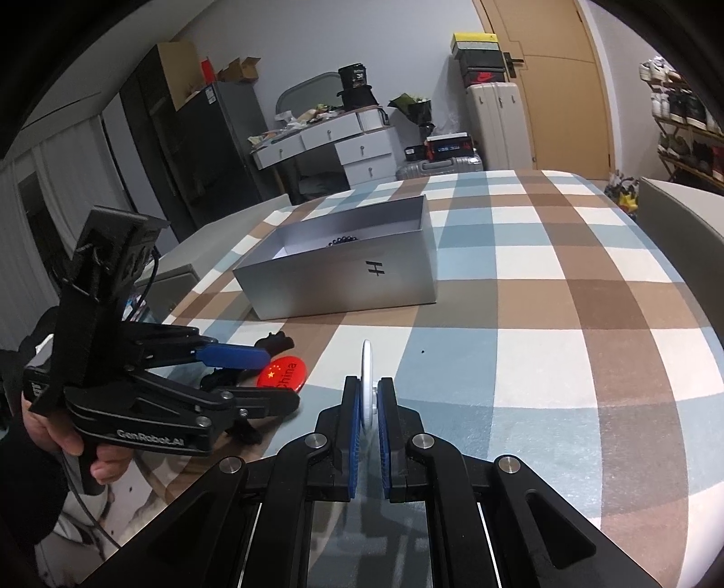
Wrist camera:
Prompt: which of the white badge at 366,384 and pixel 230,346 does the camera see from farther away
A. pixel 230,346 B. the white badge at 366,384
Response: A

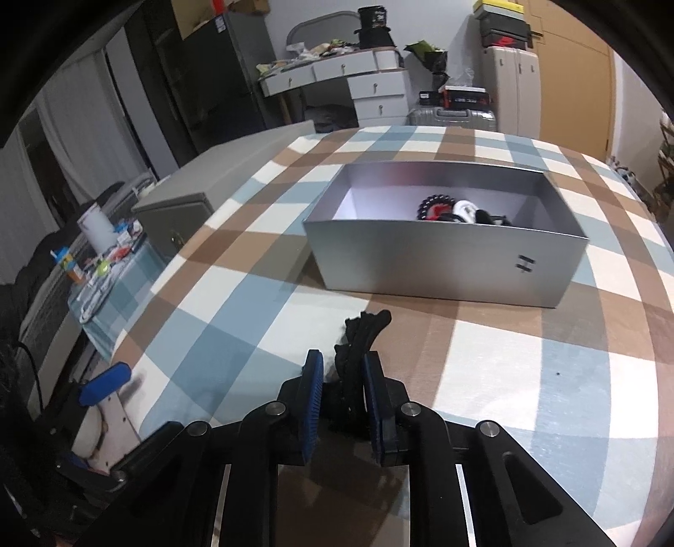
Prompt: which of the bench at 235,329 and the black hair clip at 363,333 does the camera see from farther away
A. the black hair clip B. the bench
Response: B

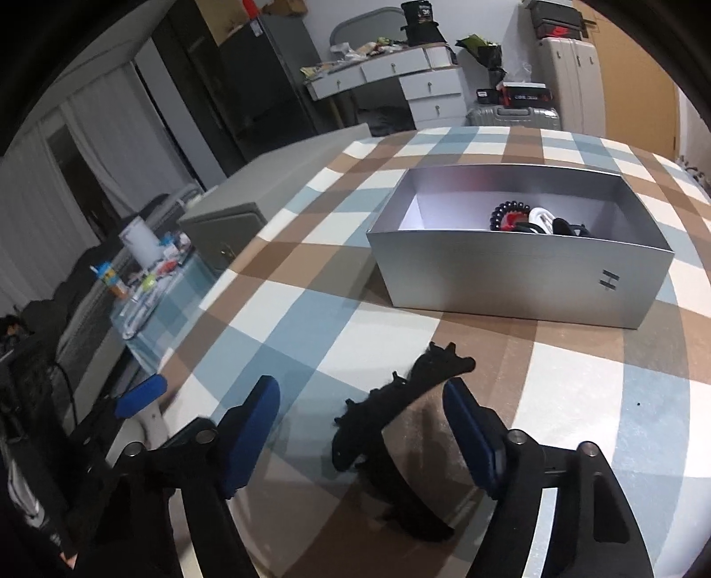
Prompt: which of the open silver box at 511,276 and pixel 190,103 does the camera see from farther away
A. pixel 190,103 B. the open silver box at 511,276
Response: A

